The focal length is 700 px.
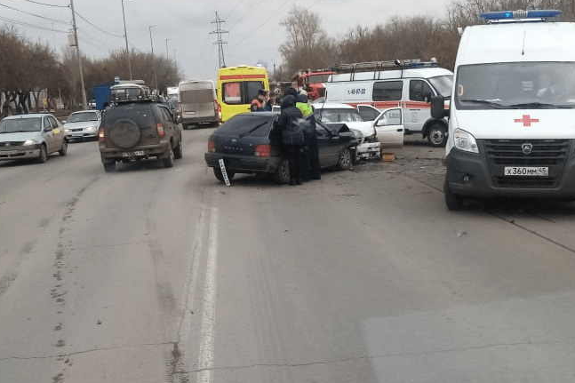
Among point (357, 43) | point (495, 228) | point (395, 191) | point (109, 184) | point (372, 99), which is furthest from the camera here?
point (357, 43)

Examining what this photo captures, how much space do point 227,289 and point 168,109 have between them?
1465 cm

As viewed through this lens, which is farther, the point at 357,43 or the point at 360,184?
the point at 357,43

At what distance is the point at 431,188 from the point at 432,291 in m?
7.05

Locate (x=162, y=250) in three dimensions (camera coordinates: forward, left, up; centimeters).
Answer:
(858, 152, -71)

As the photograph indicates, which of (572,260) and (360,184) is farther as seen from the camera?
(360,184)

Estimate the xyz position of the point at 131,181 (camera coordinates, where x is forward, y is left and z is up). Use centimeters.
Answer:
(1620, 359, 23)

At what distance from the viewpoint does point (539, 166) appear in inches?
369

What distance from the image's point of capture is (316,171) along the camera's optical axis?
14963 mm

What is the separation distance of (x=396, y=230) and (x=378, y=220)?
30.9 inches

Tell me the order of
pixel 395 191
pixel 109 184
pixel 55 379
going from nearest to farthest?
pixel 55 379 < pixel 395 191 < pixel 109 184

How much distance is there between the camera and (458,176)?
9816 millimetres

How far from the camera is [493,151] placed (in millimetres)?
9560

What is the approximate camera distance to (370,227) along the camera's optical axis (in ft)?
31.8

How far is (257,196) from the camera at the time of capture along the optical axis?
510 inches

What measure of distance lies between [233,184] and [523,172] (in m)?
6.80

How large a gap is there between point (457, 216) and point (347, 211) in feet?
5.71

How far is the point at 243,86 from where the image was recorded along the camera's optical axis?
109ft

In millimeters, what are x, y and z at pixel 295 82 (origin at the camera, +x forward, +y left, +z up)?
(18095, -206, 2811)

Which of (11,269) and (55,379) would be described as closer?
(55,379)

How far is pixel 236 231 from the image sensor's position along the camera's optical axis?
9650 mm

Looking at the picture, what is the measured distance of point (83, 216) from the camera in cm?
1148

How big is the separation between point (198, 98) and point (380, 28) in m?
36.2
